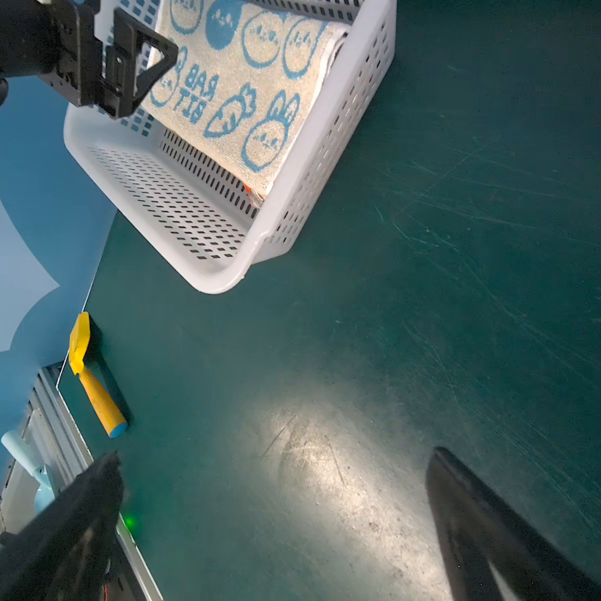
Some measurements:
Take the towel located at (235, 94) as the reference point: in the frame, is the white basket located at (182, 199) up or down from it?
A: down
B: up
A
Is the white basket located at (182, 199) located left or right of the gripper in the camera view?
A: right
B: left
B
Which side of the towel located at (235, 94) are the gripper jaws on in the image, right or left?
A: right
B: left
A
Along the gripper's pointing axis, does a displacement of 20 cm leave the fingertips short of the plane level with the white basket located at (182, 199)?
A: No
B: Yes
B
